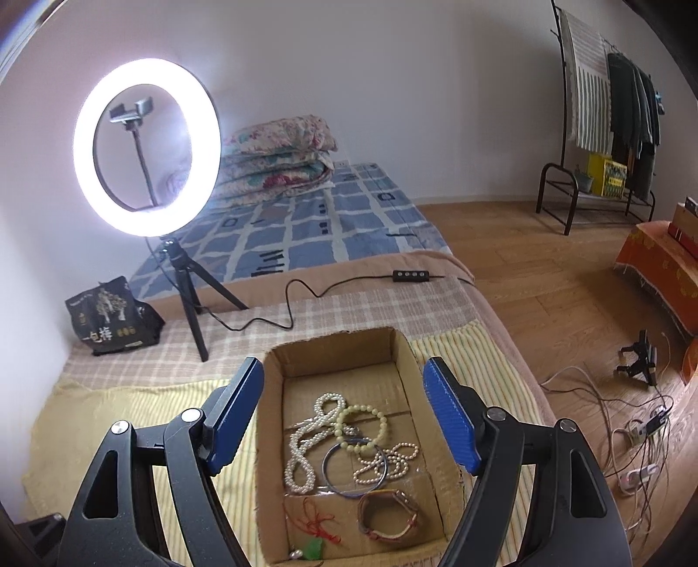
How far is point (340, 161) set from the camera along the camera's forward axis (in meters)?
1.42

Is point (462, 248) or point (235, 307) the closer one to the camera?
point (235, 307)

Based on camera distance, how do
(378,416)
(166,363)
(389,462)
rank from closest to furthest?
(389,462) → (378,416) → (166,363)

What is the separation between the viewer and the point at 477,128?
4.249 ft

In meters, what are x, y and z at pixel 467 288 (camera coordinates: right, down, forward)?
(0.229, -0.002, 0.459)

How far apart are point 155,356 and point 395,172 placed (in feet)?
4.97

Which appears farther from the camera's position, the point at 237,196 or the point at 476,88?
the point at 476,88

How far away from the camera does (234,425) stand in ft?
0.25

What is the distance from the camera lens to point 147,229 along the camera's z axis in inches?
12.32

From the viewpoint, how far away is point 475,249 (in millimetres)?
1150

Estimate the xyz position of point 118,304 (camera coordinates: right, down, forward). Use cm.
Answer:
(-43.8, 2.8, 38.6)

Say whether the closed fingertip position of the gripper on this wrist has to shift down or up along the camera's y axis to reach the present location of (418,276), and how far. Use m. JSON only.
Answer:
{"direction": "up", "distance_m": 0.061}

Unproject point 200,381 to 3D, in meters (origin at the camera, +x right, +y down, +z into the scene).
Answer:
(-0.219, 0.139, 0.351)

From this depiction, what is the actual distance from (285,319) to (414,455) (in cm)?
30.4

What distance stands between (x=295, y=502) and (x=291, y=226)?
29.25 inches

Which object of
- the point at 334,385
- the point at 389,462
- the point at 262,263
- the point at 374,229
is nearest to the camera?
the point at 389,462

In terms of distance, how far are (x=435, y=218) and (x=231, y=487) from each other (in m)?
1.52

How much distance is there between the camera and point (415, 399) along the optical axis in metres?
0.28

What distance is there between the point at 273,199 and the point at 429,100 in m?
1.07

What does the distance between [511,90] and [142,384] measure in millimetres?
2155

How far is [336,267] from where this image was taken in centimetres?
55.8

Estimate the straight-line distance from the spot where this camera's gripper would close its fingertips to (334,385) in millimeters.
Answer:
221

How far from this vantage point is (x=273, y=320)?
1.485 ft

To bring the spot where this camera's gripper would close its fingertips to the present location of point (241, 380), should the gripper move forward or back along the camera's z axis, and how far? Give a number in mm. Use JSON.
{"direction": "back", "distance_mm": 37}

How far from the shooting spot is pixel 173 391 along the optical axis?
34.5cm

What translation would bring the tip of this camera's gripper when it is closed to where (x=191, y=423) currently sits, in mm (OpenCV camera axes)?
(-48, 5, -63)

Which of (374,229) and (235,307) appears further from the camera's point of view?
(374,229)
